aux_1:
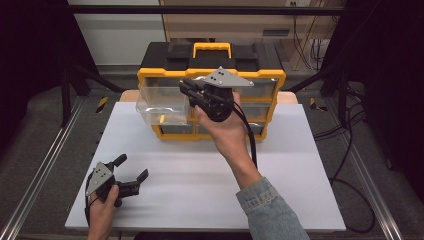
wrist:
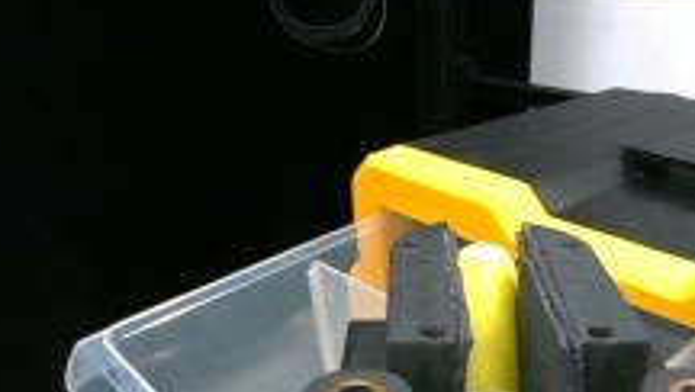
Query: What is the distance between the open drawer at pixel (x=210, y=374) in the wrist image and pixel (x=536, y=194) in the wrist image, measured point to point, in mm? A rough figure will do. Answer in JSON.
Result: {"value_mm": 109}
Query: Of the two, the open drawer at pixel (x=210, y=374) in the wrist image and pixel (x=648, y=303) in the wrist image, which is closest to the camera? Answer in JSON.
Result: {"value": "pixel (x=648, y=303) in the wrist image"}
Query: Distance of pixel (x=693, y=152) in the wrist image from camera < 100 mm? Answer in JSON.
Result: {"value": false}
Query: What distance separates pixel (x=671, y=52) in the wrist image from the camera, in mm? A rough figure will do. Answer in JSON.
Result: {"value_mm": 1287}
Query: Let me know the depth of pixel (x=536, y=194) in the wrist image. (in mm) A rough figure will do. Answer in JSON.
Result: {"value_mm": 197}
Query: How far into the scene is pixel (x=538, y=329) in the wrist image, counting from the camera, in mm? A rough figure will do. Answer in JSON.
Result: {"value_mm": 83}
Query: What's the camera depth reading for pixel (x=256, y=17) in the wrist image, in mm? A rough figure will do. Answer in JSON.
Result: {"value_mm": 1342}
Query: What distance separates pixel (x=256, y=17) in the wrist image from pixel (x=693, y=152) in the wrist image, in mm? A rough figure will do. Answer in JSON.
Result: {"value_mm": 1199}
